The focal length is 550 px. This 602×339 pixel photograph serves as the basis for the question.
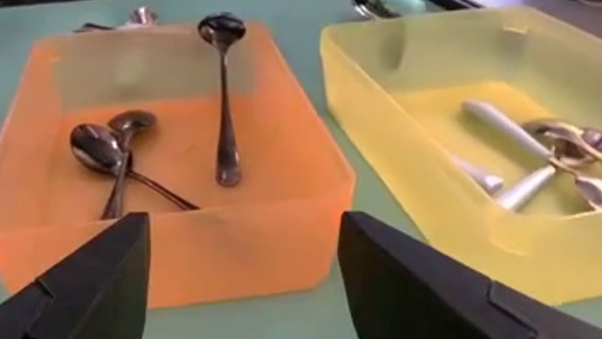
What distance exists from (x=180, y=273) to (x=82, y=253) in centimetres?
20.5

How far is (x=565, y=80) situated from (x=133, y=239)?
49.6cm

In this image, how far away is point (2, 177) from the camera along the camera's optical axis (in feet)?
0.944

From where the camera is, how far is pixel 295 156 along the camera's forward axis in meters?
0.379

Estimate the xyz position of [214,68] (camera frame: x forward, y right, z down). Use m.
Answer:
(0.480, -0.078, -0.089)

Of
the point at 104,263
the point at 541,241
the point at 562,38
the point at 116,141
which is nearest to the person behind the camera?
the point at 104,263

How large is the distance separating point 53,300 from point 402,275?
0.163 feet

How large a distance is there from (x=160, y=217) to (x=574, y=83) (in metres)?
0.395

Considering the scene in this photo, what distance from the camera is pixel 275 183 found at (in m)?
0.393

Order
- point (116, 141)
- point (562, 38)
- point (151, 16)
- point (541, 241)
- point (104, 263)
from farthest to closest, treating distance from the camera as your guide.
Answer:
1. point (151, 16)
2. point (562, 38)
3. point (116, 141)
4. point (541, 241)
5. point (104, 263)

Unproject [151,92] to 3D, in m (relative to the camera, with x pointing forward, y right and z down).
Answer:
(0.477, -0.134, -0.069)

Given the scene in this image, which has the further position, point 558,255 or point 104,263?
point 558,255

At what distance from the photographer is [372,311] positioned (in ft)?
0.313

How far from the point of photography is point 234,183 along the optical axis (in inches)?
15.31

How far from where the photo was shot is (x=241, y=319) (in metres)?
0.295

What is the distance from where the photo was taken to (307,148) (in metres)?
0.348

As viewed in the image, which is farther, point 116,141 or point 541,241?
point 116,141

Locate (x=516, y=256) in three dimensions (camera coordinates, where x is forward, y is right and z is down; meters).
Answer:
(0.285, 0.101, 0.042)

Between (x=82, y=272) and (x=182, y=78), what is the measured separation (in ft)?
1.385

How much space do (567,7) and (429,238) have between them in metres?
4.006

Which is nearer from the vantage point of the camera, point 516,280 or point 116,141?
point 516,280

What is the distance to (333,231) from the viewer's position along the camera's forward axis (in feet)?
0.938

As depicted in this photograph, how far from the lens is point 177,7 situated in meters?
0.740
